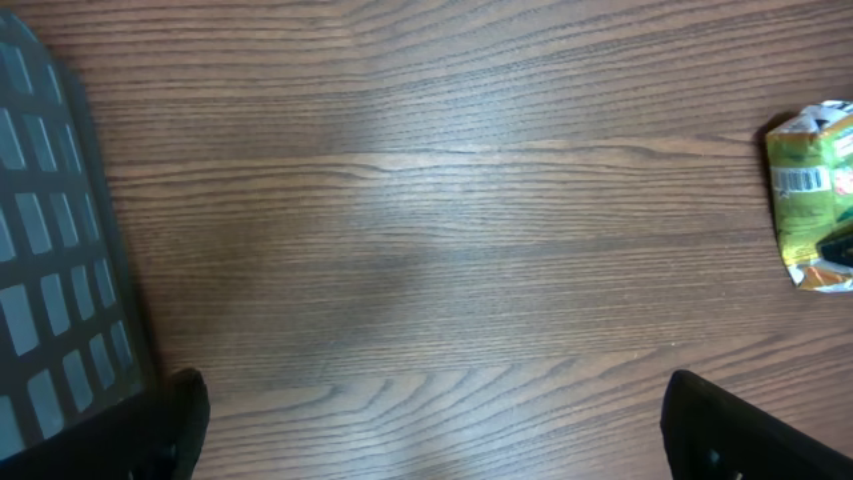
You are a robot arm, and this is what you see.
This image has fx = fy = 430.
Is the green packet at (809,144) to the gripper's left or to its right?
Right, I think.
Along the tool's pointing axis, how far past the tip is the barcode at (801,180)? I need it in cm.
22.6 cm in the pointing direction.
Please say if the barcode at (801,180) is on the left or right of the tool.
My answer: right.
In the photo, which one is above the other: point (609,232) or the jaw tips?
In the photo, point (609,232) is above the jaw tips.
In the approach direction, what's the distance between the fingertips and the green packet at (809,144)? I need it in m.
Approx. 0.227 m.
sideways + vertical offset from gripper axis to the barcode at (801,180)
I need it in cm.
You'd move 26.8 cm to the right and 2.4 cm down.
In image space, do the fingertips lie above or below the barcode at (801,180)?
In the picture, the fingertips are below the barcode at (801,180).
